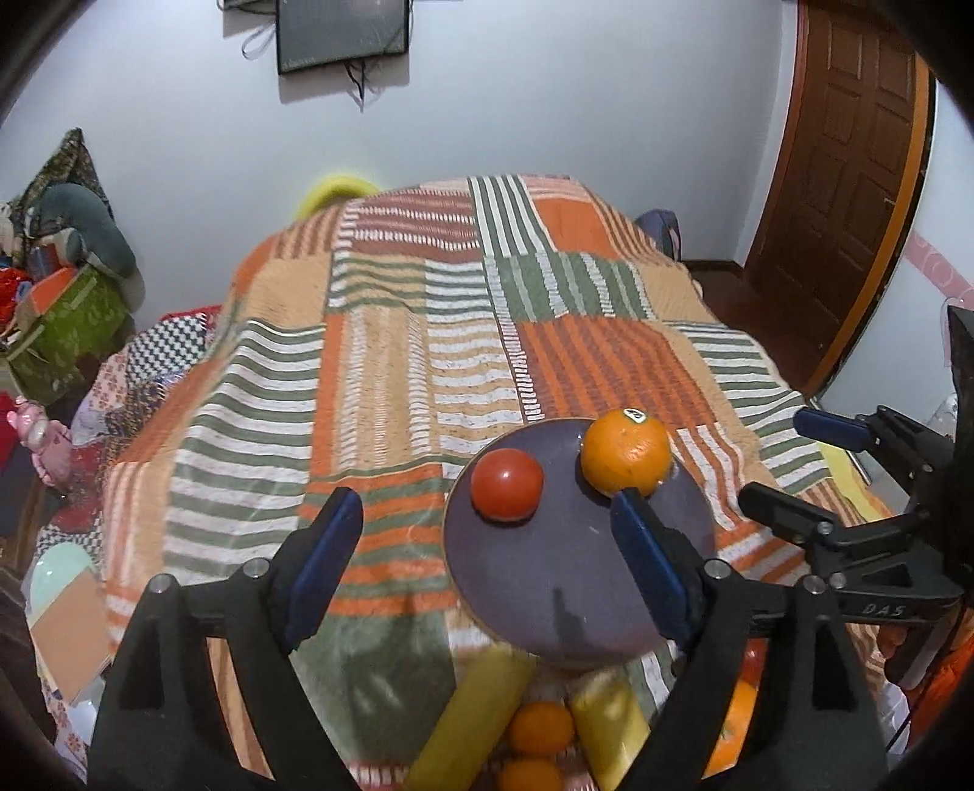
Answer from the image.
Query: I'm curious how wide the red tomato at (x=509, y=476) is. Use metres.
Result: 0.046
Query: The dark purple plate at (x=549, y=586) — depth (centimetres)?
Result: 21.7
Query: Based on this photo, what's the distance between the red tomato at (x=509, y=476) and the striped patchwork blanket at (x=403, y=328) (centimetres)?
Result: 20.1
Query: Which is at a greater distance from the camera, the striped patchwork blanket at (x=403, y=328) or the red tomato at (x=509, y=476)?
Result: striped patchwork blanket
